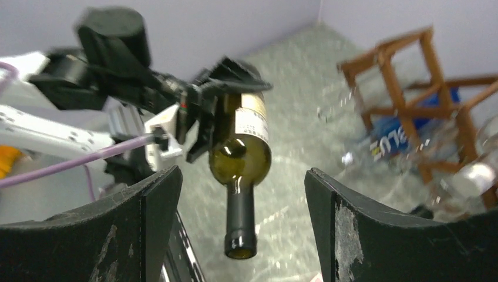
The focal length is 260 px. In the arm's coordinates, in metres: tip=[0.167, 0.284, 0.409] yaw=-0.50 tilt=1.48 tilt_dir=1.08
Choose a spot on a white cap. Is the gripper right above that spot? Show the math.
White cap: pixel (473, 180)
Spot straight below the gripper: (273, 271)
Offset right in the image ≈ 0.248 m
Offset up in the image ≈ 0.063 m
Image right, in the arm's axes = (cos(yaw), sin(yaw)) = (cos(-0.50), sin(-0.50)) = (0.878, -0.479)
Image up, in the arm's axes = (-sin(yaw), cos(yaw)) = (0.479, 0.878)
Move = offset right × image right + offset up × image up = 0.248 × (0.878, -0.479) + 0.063 × (0.479, 0.878) = (0.248, -0.063) m
Goal = tip + move = (0.167, 0.284) + (0.248, -0.063) = (0.415, 0.221) m
Length of the move = √(0.248² + (-0.063)²) = 0.256 m
Lined up (within 0.02 m)? 0.256 ≥ 0.02, so no
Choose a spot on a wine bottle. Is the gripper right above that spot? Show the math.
Wine bottle: pixel (239, 153)
Spot straight below the gripper: (273, 271)
Offset right in the image ≈ -0.021 m
Offset up in the image ≈ 0.078 m
Image right, in the arm's axes = (cos(yaw), sin(yaw)) = (cos(-0.50), sin(-0.50)) = (0.878, -0.479)
Image up, in the arm's axes = (-sin(yaw), cos(yaw)) = (0.479, 0.878)
Move = offset right × image right + offset up × image up = -0.021 × (0.878, -0.479) + 0.078 × (0.479, 0.878) = (0.019, 0.079) m
Goal = tip + move = (0.167, 0.284) + (0.019, 0.079) = (0.186, 0.363) m
Length of the move = √(0.019² + 0.079²) = 0.081 m
Lined up (within 0.02 m)? 0.081 ≥ 0.02, so no
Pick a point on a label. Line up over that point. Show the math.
Label: pixel (251, 126)
Spot straight below the gripper: (273, 271)
Offset right in the image ≈ -0.008 m
Offset up in the image ≈ 0.113 m
Image right, in the arm's axes = (cos(yaw), sin(yaw)) = (cos(-0.50), sin(-0.50)) = (0.878, -0.479)
Image up, in the arm's axes = (-sin(yaw), cos(yaw)) = (0.479, 0.878)
Move = offset right × image right + offset up × image up = -0.008 × (0.878, -0.479) + 0.113 × (0.479, 0.878) = (0.047, 0.103) m
Goal = tip + move = (0.167, 0.284) + (0.047, 0.103) = (0.214, 0.387) m
Length of the move = √(0.047² + 0.103²) = 0.113 m
Lined up before the move (within 0.02 m)? 0.113 ≥ 0.02, so no
